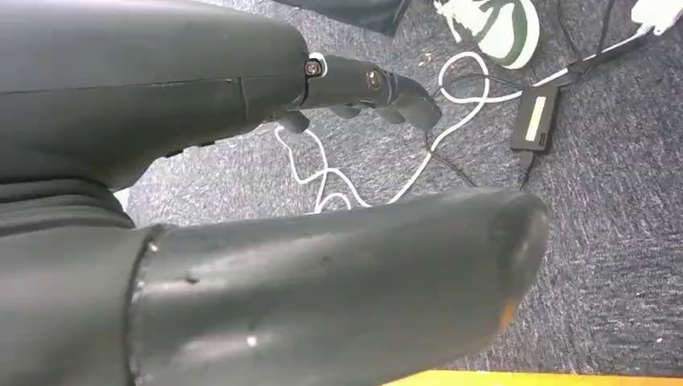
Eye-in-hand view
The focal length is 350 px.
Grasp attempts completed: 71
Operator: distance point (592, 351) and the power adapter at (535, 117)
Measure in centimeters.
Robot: 33.2cm
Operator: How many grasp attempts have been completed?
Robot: 71 grasp attempts
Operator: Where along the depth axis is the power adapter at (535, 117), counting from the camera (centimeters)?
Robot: 52.4cm
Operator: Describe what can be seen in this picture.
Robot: A dark robot hand reaches over a grey carpet with a tangled white cable, a black box with a pale label, and part of a shoe near the top.
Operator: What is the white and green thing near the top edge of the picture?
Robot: It is a shoe, only partly in view.
